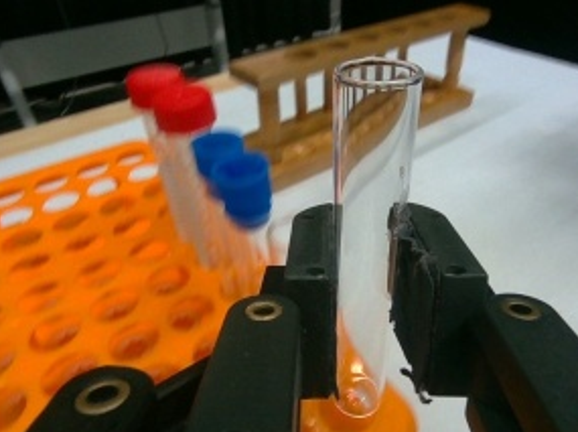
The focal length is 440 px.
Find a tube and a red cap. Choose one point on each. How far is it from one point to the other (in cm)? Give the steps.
Tube: pixel (388, 130), depth: about 7.8 cm
Red cap: pixel (183, 104), depth: about 14.4 cm
Gap across the image: about 6.2 cm
Depth gap = 14.4 - 7.8 = 6.6 cm
Total distance = sqrt(gap across the image^2 + depth gap^2) = sqrt(6.2^2 + 6.6^2) = 9.1 cm
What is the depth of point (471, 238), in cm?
27.8
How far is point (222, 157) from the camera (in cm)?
13.1
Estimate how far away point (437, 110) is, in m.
0.40
